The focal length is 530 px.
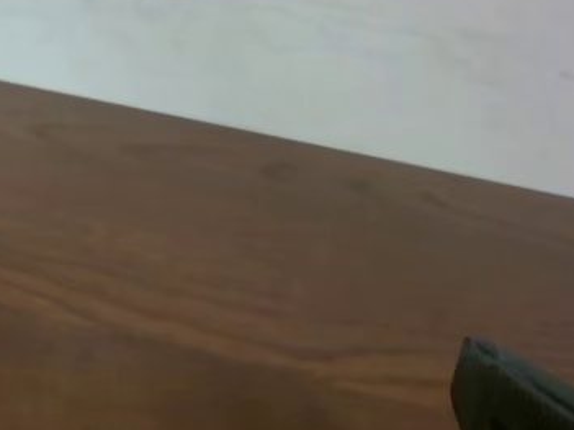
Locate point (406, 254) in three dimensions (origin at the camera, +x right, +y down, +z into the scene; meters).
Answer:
(0.095, 0.032, 0.466)

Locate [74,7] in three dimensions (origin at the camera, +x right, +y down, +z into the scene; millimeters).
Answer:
(-227, -224, 531)

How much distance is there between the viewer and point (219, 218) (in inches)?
17.38

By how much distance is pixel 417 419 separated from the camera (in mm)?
323

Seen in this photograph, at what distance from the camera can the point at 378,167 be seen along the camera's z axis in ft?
1.97

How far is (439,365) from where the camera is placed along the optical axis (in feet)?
1.20

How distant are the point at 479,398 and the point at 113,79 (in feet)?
1.83

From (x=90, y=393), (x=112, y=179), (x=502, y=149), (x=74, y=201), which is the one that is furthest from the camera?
(x=502, y=149)

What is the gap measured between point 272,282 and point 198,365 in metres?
0.10

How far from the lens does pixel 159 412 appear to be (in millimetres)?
276

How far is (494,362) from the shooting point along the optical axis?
0.09 meters

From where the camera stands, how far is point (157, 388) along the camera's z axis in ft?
0.94

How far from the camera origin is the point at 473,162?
24.51 inches

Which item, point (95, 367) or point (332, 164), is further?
point (332, 164)

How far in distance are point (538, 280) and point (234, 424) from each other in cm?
31.0

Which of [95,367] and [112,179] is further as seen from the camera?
[112,179]

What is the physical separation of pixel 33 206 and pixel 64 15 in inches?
10.23

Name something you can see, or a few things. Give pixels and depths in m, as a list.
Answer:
- white wall (322, 12): 0.538 m
